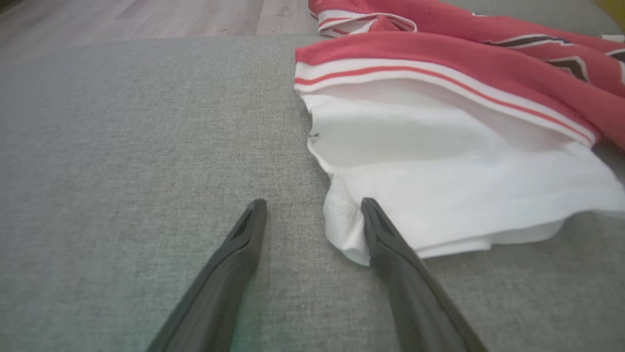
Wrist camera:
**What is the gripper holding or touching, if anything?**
The right finger appears to be touching a bunched-up bit of white fabric.

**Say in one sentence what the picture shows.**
A gripper with two dark fingers is working at the edge of a red and white piece of fabric lying on a grey surface.

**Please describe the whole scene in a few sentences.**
Two dark gripper fingers reach in from the bottom of the view over a grey, fabric-like surface. On the right lies a piece of red and white fabric with striped trim, and its white part bunches up near the right finger. A pale floor with a wood-like look is visible in the background at the top left.

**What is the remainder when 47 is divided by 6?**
The remainder is 5

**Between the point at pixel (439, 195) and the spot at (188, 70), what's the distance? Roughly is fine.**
The straight-line distance between the point at pixel (439, 195) and the spot at (188, 70) is 7 inches.

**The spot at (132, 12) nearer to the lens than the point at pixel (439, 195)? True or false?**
false

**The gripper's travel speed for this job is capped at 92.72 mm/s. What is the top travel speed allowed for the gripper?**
92.72 mm/s

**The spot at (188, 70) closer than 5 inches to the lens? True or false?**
false

